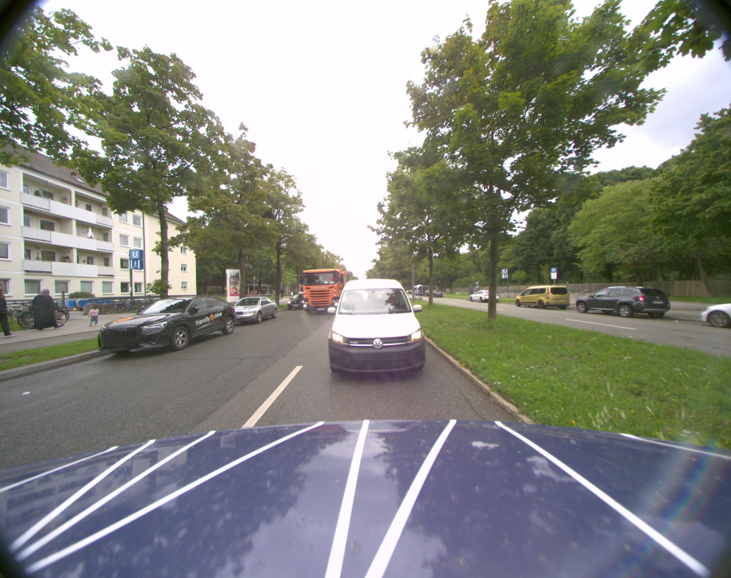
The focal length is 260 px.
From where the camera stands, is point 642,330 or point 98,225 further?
point 98,225

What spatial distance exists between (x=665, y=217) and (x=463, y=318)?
1433 centimetres

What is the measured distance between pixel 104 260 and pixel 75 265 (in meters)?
4.62

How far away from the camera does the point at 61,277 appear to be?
2486cm

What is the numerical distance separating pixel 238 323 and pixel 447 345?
33.0 ft

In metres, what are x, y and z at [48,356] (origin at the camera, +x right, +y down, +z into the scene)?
(-8.69, 1.75, 7.02)

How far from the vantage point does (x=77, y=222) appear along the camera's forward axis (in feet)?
86.7

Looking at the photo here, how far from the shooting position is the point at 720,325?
32.7 feet

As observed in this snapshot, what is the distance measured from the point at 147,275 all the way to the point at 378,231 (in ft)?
117

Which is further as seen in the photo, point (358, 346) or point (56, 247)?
point (56, 247)

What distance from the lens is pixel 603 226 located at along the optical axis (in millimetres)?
27771

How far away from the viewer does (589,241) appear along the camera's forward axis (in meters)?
29.5

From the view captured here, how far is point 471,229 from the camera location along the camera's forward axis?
29.4 feet

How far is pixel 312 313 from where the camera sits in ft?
58.7

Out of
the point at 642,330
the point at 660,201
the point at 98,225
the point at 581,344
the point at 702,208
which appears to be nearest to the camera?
the point at 581,344

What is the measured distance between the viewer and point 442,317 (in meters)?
11.9

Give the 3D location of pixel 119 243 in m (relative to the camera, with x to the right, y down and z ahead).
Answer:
(-29.81, -5.77, 30.90)

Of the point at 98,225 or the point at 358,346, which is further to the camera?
the point at 98,225

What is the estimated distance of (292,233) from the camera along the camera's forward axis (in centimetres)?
2199

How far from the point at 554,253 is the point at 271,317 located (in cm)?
5917

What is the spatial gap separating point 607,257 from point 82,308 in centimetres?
4708

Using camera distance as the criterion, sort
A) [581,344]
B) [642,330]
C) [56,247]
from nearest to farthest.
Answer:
[581,344], [642,330], [56,247]

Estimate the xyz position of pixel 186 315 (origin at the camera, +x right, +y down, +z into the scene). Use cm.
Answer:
(-551, 70, 783)
